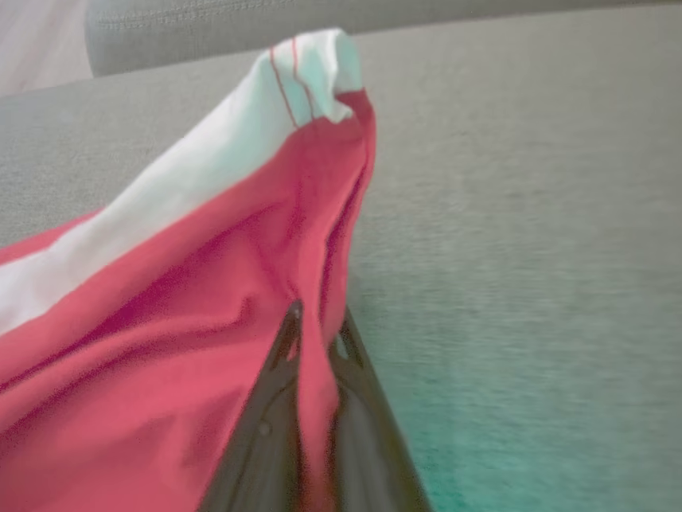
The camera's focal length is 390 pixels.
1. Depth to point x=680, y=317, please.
0.128 m
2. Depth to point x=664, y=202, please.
0.149 m
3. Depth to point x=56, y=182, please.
0.191 m
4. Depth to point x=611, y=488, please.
0.107 m
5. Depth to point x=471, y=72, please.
0.200 m
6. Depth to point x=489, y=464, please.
0.112 m
